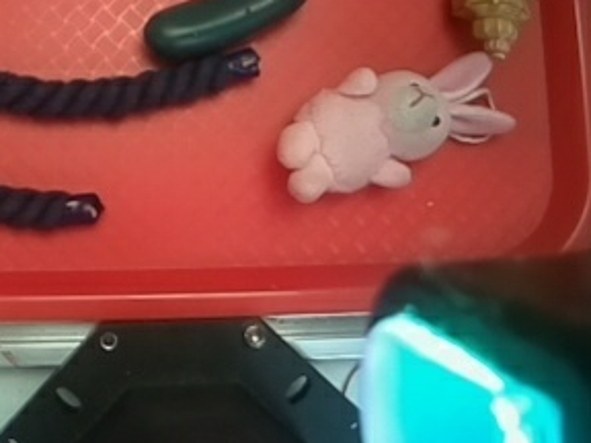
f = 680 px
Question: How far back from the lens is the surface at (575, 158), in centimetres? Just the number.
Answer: 33.5

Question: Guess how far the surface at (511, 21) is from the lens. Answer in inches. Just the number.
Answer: 12.2

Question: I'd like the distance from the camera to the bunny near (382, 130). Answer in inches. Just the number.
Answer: 11.4

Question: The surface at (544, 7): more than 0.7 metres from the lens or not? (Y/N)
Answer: N

